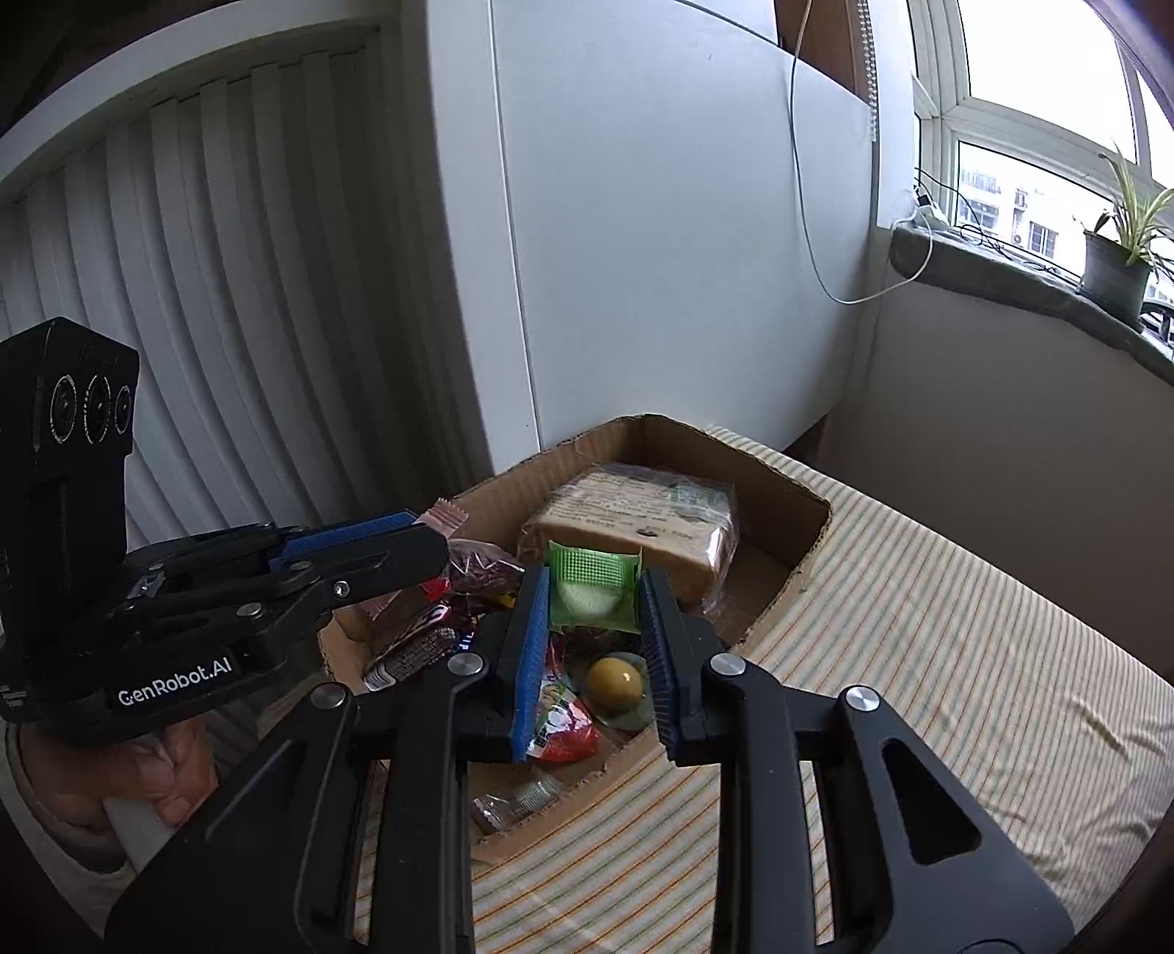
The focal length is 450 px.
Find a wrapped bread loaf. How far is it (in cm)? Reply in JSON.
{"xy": [639, 522], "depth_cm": 24.0}
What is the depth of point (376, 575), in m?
0.12
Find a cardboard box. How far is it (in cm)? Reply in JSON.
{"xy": [797, 507], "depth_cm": 24.5}
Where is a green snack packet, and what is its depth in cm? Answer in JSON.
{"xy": [593, 588], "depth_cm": 11.7}
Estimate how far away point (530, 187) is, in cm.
20.7
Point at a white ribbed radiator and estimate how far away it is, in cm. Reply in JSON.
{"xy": [221, 309], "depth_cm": 22.0}
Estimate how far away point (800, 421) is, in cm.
59.3
